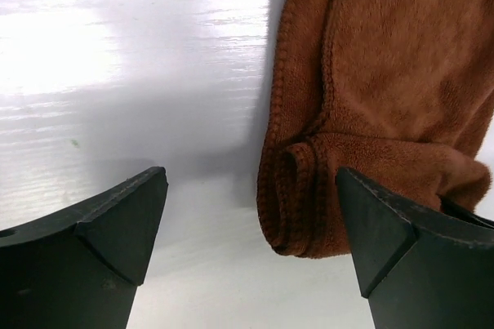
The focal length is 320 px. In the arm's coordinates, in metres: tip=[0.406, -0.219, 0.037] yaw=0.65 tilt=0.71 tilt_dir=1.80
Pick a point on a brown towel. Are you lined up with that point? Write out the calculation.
Brown towel: pixel (400, 38)
Going straight down, the gripper lands at: (239, 159)
Gap right in the picture ~ 0.087 m
Gap up in the picture ~ 0.061 m
Picture right, in the arm's axes = (cos(yaw), sin(yaw)) = (cos(0.65), sin(0.65)) = (0.796, 0.605)
Picture up, in the arm's axes = (-sin(yaw), cos(yaw)) = (-0.605, 0.796)
Move = gap right * picture right + gap up * picture up = 0.087 * (0.796, 0.605) + 0.061 * (-0.605, 0.796) = (0.032, 0.101) m
Goal = tip + move = (0.406, -0.219) + (0.032, 0.101) = (0.438, -0.118) m
Distance to move = sqrt(0.032**2 + 0.101**2) = 0.106 m
Lined up (within 0.02 m)? 0.106 >= 0.02, so no
